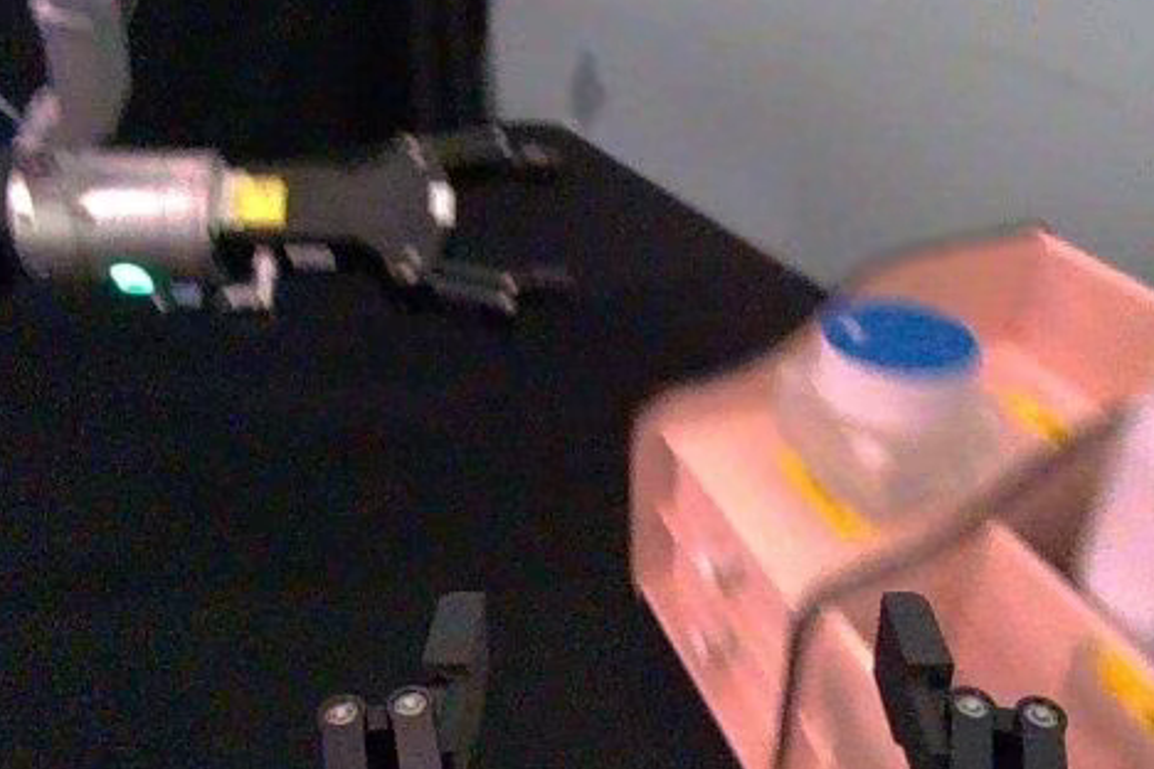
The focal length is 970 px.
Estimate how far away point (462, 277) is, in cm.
40.3
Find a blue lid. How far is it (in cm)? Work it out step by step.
Location: (898, 338)
Endpoints: (824, 337), (972, 337)
Span in the image = 972 - 824 = 148 px
Actual span ≈ 4.9 cm
Distance = focal length × actual span / span in the image = 970 × 4.9 / 148 = 32.1 cm
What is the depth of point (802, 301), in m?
0.636
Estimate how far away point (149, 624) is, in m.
0.389
